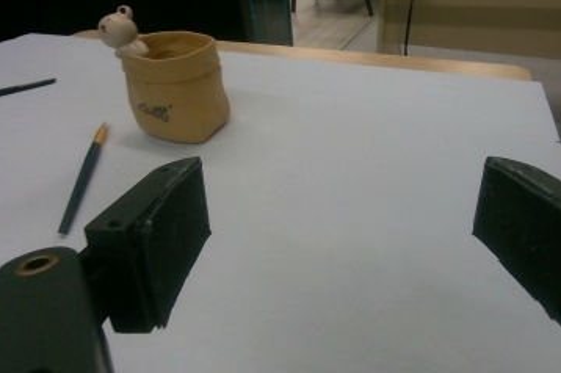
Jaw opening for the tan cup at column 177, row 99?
Looks like 3.2in.
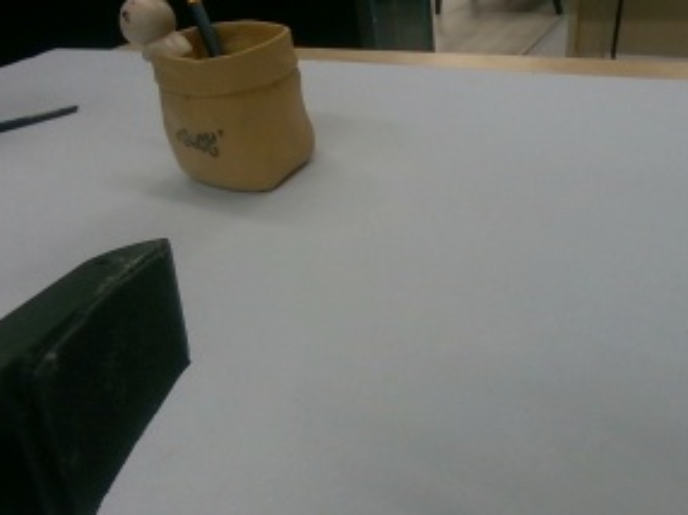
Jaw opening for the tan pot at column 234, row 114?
Looks like 3.1in.
